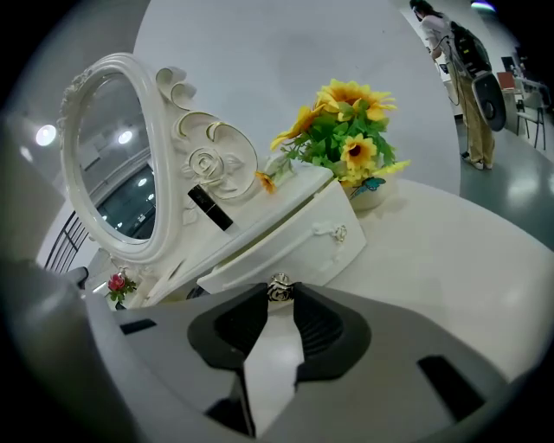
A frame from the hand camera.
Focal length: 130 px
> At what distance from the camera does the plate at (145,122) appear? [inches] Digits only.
not in the image
> Can you estimate how far the sunflowers at (346,143) is from the spot at pixel (313,205)? [inches] Digits only.
2.3
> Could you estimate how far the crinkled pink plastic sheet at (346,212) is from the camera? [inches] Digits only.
not found
